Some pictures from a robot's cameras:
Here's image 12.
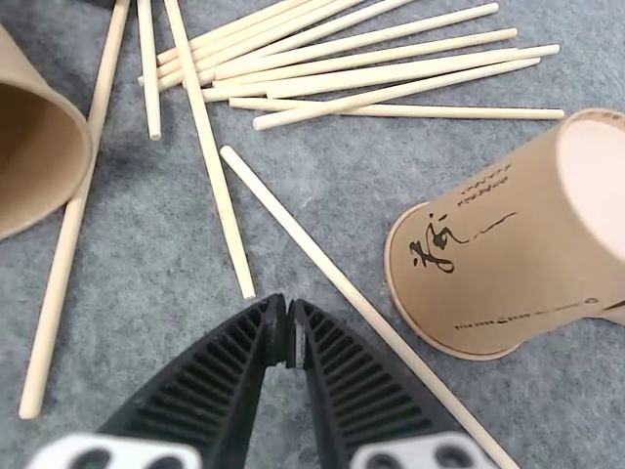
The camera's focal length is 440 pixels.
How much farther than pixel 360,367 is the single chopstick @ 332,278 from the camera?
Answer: 0.075 m.
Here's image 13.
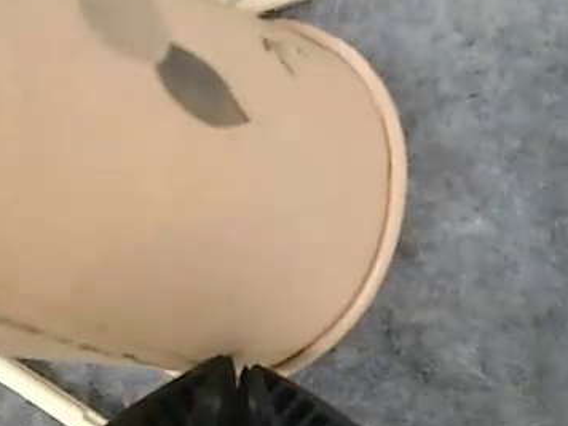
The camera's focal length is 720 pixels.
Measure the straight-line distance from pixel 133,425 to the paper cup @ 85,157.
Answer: 0.041 m.
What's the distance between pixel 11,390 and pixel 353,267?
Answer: 0.081 m.
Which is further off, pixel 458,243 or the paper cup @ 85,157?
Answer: Pixel 458,243.
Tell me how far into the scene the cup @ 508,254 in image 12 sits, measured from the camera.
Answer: 0.129 m.
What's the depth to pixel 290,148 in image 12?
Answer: 0.196 m.
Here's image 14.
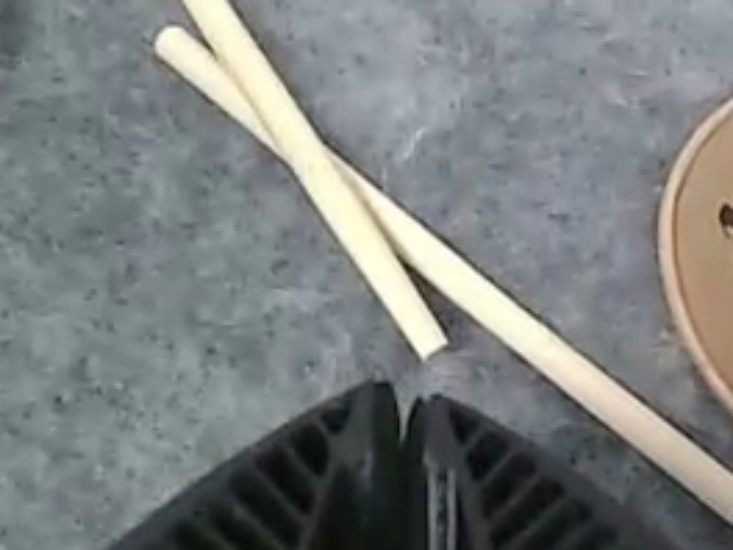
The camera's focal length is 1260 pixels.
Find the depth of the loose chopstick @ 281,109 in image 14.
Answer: 0.182 m.
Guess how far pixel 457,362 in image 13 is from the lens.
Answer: 0.170 m.
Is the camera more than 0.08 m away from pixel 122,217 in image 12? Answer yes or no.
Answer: Yes.
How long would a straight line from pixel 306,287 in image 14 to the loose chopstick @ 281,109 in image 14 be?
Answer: 0.026 m.
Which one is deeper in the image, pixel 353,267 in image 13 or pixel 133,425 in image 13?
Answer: Pixel 353,267 in image 13.
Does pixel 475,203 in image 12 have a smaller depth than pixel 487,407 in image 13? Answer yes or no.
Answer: Yes.
